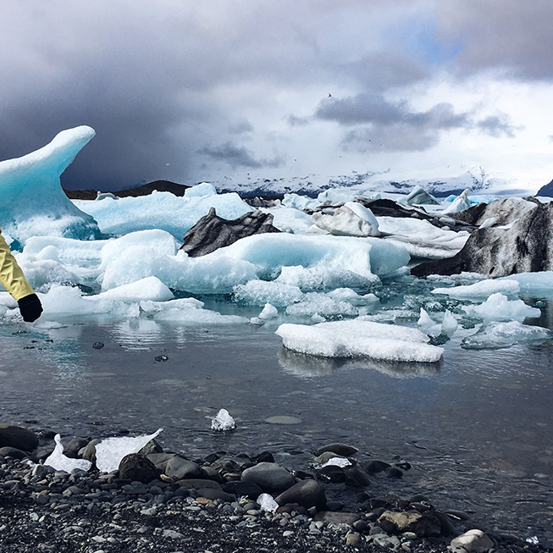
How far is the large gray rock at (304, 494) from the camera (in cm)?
225.2
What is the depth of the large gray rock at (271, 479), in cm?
241.6
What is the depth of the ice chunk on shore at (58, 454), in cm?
257.6
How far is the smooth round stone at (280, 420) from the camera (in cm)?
323.6
